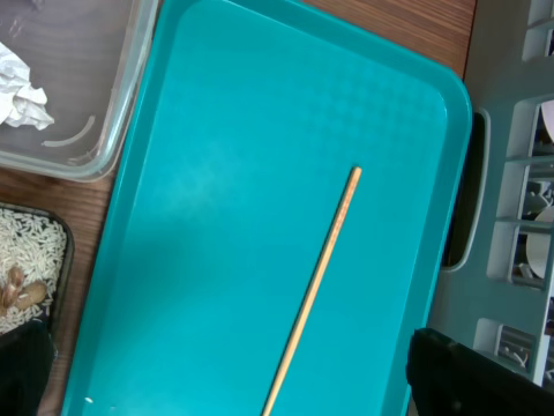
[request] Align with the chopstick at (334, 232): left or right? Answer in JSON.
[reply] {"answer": "right"}
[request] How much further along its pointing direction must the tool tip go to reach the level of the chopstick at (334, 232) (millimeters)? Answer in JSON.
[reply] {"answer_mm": 220}
